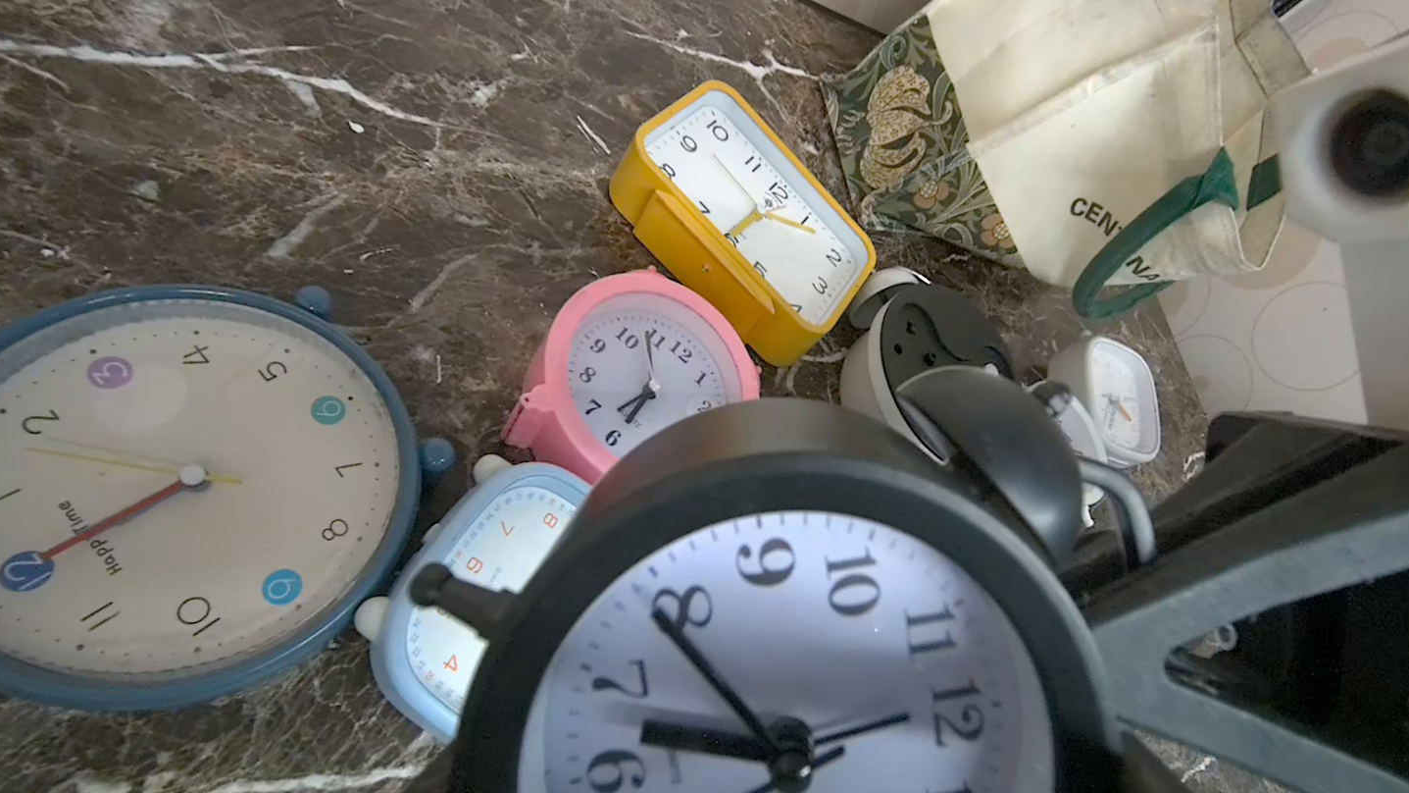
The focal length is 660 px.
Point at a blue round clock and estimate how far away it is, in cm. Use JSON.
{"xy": [140, 495], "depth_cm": 20.0}
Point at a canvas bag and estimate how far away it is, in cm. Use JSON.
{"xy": [1078, 65], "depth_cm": 41.8}
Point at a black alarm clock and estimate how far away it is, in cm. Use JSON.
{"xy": [793, 731], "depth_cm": 8.1}
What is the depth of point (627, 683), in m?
0.08
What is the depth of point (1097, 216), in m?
0.46
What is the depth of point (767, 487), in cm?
7.6
